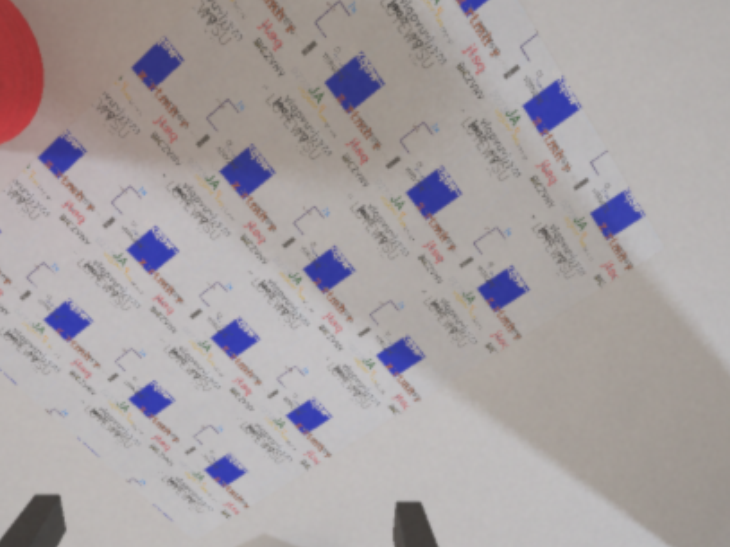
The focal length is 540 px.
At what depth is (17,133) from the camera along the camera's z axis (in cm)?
21.7

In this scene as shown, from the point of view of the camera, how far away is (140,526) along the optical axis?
0.304 metres

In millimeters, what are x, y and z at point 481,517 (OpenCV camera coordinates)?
(65, 141, 320)

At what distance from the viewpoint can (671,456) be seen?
1.028ft

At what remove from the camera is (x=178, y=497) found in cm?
29.8

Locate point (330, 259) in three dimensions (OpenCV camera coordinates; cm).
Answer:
(-1.7, -0.7, 25.5)

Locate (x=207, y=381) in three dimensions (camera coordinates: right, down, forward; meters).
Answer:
(-0.083, 0.056, 0.273)

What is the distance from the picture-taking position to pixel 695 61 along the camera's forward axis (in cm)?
23.9

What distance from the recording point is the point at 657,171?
0.254 metres

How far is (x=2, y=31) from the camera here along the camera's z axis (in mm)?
186

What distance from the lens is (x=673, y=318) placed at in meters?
0.282

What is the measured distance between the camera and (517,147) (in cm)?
24.5
